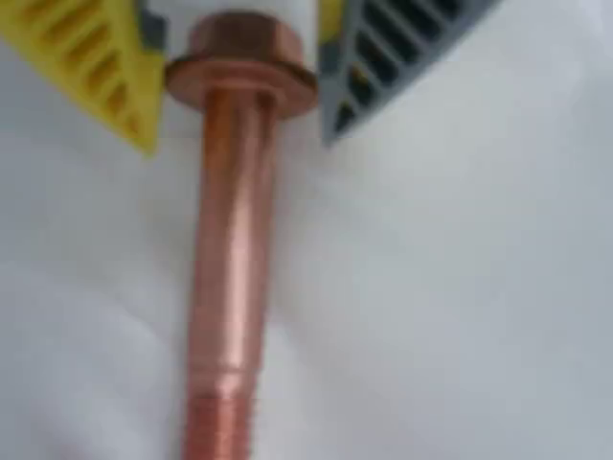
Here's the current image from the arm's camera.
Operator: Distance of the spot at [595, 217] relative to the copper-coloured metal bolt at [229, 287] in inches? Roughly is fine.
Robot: 5
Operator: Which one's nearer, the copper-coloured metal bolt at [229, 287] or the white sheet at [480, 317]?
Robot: copper-coloured metal bolt
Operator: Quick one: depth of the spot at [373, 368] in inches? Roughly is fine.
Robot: 6
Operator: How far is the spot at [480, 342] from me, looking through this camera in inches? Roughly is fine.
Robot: 6
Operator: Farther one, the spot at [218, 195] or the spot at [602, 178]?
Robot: spot at [602, 178]
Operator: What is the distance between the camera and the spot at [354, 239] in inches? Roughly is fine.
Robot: 6
